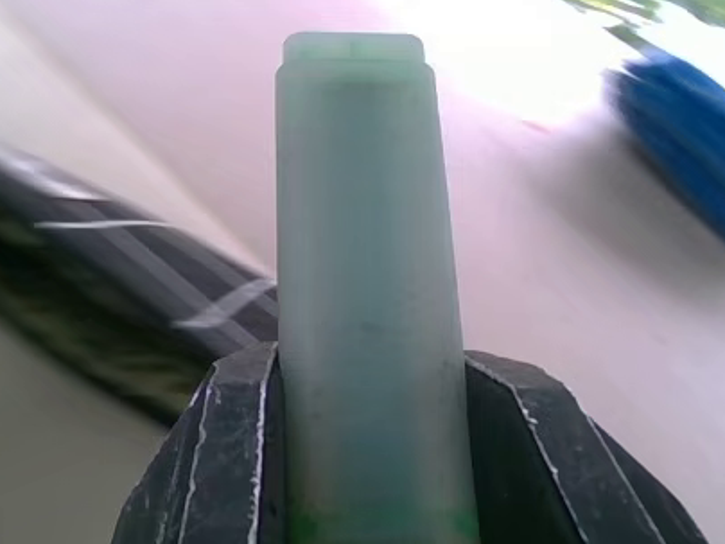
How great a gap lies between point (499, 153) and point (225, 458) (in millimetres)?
364

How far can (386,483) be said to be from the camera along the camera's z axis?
3.17 inches

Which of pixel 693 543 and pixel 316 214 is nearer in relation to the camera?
pixel 693 543

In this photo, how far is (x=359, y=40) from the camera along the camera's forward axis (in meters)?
0.103

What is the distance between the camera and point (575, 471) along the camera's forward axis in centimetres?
6.6

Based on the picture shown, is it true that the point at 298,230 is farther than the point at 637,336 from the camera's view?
No

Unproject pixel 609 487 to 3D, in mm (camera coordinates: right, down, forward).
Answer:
(22, 19, 65)

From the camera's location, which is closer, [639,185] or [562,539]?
[562,539]

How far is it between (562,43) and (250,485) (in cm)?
51.8

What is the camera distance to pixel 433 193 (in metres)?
0.097

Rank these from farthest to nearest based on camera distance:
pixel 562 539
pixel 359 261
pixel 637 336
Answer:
pixel 637 336, pixel 359 261, pixel 562 539

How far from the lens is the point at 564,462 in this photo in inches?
2.63

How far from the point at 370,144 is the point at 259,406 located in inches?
1.60

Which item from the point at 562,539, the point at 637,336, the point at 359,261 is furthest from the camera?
the point at 637,336

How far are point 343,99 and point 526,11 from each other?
1.581 ft

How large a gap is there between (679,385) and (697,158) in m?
0.149

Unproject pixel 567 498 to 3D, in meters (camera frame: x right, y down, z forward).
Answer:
(0.018, 0.020, 0.063)

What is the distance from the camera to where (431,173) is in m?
0.098

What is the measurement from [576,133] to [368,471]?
1.335 ft

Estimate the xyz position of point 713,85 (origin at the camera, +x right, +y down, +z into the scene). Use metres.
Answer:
(0.200, -0.107, 0.421)

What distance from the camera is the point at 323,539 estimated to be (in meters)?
0.079

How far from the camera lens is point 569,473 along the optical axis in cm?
6.6

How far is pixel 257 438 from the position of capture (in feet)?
0.222
